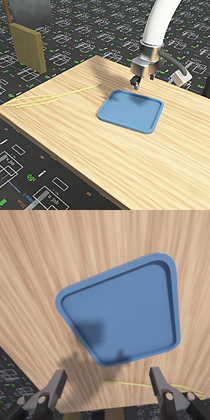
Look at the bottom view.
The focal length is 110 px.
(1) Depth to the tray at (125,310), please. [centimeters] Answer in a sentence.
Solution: From the viewpoint of this photo, the tray at (125,310) is 17.9 centimeters away.
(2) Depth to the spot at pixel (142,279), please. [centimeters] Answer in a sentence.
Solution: From the viewpoint of this photo, the spot at pixel (142,279) is 15.2 centimeters away.
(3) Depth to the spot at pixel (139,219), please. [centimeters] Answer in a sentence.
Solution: From the viewpoint of this photo, the spot at pixel (139,219) is 12.1 centimeters away.
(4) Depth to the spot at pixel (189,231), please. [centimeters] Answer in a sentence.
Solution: From the viewpoint of this photo, the spot at pixel (189,231) is 12.3 centimeters away.
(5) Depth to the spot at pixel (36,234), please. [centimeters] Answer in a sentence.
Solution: From the viewpoint of this photo, the spot at pixel (36,234) is 13.4 centimeters away.
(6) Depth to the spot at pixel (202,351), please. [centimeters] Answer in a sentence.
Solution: From the viewpoint of this photo, the spot at pixel (202,351) is 23.2 centimeters away.
